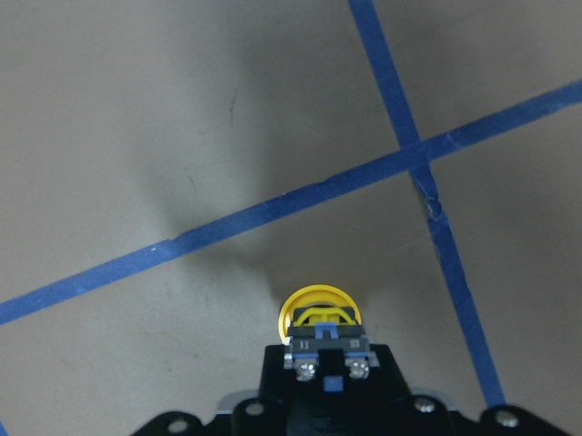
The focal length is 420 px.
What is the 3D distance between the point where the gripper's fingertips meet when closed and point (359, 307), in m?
0.053

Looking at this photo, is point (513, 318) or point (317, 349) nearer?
point (317, 349)

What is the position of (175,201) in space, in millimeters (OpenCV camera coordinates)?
(-55, -9, 196)

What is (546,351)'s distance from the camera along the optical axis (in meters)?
0.214

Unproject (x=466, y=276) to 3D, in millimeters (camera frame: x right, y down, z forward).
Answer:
(84, 28, 207)

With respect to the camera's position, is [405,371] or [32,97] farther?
[405,371]

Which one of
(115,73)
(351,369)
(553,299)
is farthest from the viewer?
(553,299)

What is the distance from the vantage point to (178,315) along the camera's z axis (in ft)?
0.674

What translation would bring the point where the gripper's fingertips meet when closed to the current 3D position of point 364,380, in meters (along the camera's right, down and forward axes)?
(0.010, -0.007, -0.028)

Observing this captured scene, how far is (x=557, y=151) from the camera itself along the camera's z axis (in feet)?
0.650

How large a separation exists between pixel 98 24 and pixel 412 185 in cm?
15.8

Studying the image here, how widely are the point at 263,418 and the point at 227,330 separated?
10.2 centimetres

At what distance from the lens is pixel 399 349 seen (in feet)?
0.694

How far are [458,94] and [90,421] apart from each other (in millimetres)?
240

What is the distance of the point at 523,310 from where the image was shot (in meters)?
0.210

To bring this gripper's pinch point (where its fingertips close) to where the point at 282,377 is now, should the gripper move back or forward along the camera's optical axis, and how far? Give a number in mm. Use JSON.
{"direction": "back", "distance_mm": 28}

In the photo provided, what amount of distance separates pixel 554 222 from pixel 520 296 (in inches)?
1.57

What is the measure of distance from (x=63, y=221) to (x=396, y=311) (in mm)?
165

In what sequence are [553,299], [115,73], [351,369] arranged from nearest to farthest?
[351,369], [115,73], [553,299]

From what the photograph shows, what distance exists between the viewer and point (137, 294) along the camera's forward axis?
203 millimetres

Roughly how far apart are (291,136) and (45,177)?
0.375 feet

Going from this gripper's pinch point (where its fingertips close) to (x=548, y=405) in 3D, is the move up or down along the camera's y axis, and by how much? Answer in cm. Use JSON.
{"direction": "down", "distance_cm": 4.0}

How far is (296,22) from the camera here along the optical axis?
0.186 meters

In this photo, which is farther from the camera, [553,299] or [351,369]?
[553,299]

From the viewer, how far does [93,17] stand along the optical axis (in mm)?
183

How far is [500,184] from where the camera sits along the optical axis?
20.0 cm

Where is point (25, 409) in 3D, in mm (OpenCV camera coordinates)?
(-135, 95, 211)
